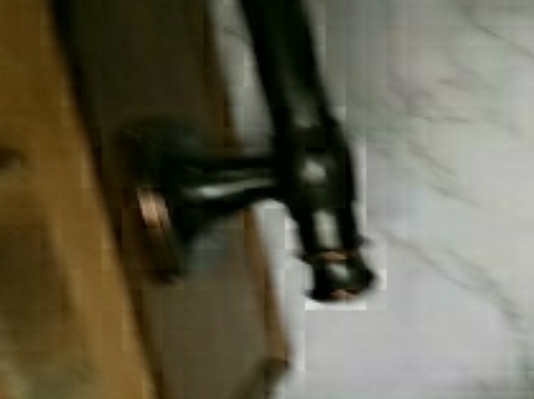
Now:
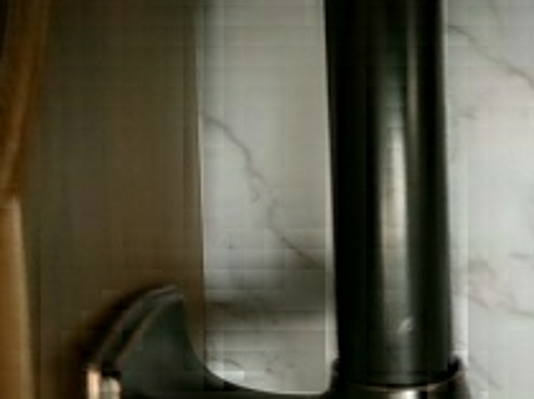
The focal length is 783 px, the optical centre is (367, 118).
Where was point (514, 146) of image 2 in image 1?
[427, 8]
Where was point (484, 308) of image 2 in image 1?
[432, 122]
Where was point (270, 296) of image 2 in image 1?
hidden
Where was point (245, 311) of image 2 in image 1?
hidden
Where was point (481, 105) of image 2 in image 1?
out of view
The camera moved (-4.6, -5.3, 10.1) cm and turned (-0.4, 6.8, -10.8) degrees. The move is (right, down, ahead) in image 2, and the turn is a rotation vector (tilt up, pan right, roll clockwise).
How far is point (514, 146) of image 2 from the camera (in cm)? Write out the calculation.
Match in image 1: (427, 8)
Lens distortion: small
With the camera's turn undone = (427, 8) rotated by (0.4, -6.8, 10.8) degrees = (355, 7)
Parallax in x = 355 - 514 = -159 px
Pixels from centre = 355 - 367 = -12 px
Depth = (focal length × move right - pixels from centre × move ahead) / parallax = (783 × (-4.6) - (-12) × 10.1) / (-159) = (-3601.8 - (-121.2)) / (-159) = -3480.6 / (-159) = 21.9 cm
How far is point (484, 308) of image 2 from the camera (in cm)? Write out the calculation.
Match in image 1: (432, 122)
Lens distortion: small
With the camera's turn undone = (432, 122) rotated by (0.4, -6.8, 10.8) degrees = (338, 120)
Parallax in y = 120 - 308 = -188 px
Pixels from centre = 120 - 118 = 2 px
Depth = (focal length × move down - pixels from centre × move ahead) / parallax = (783 × (-5.3) - 2 × 10.1) / (-188) = (-4149.9 - 20.2) / (-188) = -4170.1 / (-188) = 22.2 cm
